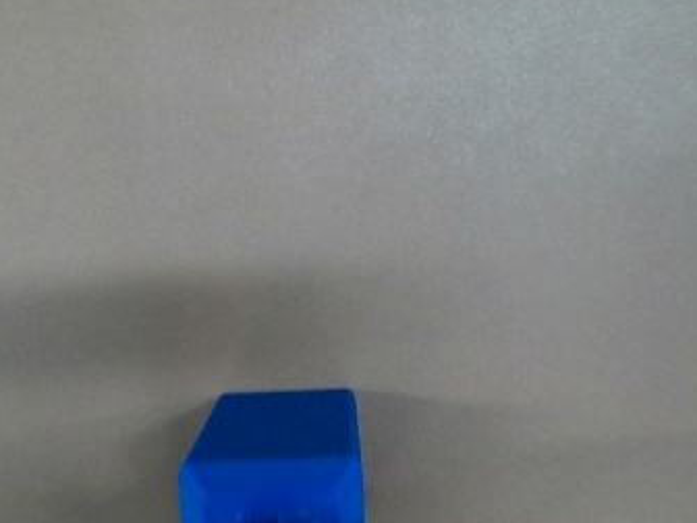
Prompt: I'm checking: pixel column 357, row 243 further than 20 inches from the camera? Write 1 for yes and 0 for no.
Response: 0

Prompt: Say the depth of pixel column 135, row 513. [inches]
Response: about 10.4 inches

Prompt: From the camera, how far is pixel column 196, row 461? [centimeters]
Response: about 19.3 centimeters

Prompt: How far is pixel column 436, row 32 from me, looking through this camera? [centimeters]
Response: about 25.1 centimeters

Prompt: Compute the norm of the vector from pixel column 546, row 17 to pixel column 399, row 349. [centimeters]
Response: about 11.3 centimeters

